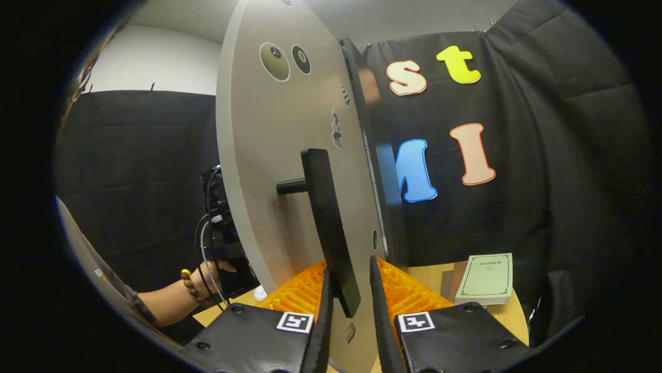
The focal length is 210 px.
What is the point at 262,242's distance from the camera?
112mm

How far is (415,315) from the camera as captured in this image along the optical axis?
0.067 m

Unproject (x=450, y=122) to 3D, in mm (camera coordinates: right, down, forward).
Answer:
(544, -332, 764)

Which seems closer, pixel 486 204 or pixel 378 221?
pixel 378 221

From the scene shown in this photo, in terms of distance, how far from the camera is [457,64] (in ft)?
2.299

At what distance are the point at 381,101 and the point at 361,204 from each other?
2.598 ft

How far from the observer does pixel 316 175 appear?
0.121 m

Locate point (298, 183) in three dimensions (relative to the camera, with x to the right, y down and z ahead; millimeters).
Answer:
(-21, -2, 131)

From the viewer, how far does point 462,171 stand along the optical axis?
757 millimetres

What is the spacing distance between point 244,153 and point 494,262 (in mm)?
743

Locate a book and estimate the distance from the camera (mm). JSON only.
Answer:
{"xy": [486, 277], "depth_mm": 416}

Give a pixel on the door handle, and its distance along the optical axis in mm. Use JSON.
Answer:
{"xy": [329, 227], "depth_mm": 126}

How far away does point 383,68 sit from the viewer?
2.882 feet

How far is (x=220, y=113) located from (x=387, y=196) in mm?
405

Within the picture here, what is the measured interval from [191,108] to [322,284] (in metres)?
1.288

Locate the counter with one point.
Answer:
(518, 315)

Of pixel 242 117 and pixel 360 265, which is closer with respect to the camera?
pixel 242 117

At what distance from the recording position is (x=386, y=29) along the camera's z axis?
855 millimetres

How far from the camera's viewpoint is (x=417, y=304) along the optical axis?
7.8 centimetres

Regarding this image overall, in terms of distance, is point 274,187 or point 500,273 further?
point 500,273
